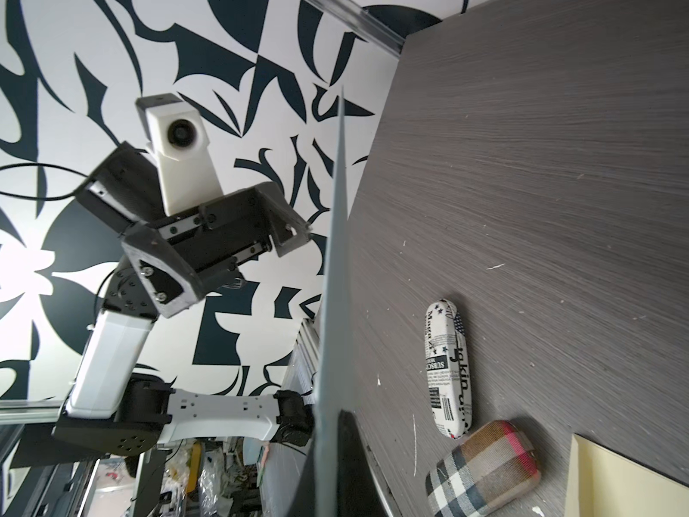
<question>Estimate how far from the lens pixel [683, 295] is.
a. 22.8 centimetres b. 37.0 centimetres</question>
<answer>a</answer>
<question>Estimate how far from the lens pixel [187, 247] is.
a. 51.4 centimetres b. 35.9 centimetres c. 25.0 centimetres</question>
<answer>c</answer>
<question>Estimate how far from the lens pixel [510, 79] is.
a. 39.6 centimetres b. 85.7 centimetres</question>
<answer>a</answer>
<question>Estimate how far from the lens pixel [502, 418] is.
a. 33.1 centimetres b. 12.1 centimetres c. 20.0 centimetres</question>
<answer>a</answer>
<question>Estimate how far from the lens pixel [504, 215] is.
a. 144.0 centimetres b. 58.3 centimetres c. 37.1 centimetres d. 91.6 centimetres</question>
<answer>c</answer>
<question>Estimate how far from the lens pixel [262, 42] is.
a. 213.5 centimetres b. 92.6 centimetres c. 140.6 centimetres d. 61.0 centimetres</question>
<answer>d</answer>
